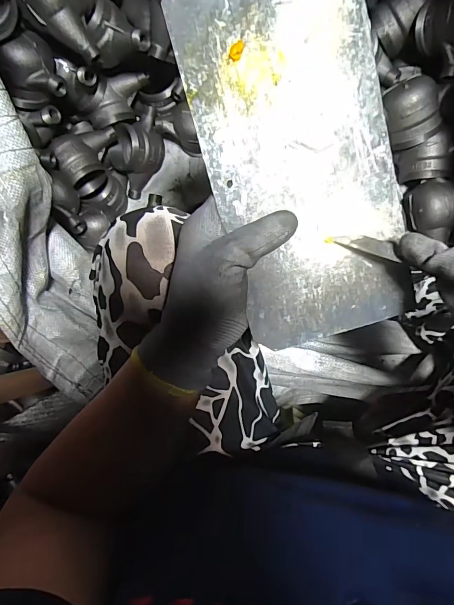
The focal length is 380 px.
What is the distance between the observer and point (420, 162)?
1.987 ft

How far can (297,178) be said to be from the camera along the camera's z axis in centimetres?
24.7

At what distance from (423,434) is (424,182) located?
1.381ft

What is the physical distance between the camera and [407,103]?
550mm

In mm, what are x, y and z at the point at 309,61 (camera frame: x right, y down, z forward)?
(50, -147, 234)

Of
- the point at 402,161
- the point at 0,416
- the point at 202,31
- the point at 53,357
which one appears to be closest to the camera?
the point at 202,31

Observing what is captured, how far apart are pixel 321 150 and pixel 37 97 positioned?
0.51 metres

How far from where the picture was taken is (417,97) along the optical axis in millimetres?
545

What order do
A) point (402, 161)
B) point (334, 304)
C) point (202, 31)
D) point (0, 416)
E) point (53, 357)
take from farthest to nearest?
point (402, 161) → point (0, 416) → point (53, 357) → point (334, 304) → point (202, 31)

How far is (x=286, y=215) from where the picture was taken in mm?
240

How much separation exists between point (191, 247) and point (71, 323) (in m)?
0.24

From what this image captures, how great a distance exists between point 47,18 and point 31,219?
32.1cm

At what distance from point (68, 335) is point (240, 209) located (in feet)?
0.95

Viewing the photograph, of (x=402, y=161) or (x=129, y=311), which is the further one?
(x=402, y=161)

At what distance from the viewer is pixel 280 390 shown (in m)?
0.61

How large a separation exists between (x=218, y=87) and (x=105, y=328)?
191 millimetres

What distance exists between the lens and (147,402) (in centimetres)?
26.3

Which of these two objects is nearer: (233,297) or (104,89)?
(233,297)

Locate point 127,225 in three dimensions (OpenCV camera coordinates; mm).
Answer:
(-76, -58, 286)

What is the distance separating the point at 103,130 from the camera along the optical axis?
65.9cm

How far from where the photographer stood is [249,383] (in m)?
0.35

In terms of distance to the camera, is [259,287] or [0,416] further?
[0,416]

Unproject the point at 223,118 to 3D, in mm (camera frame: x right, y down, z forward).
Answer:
(-2, -114, 235)
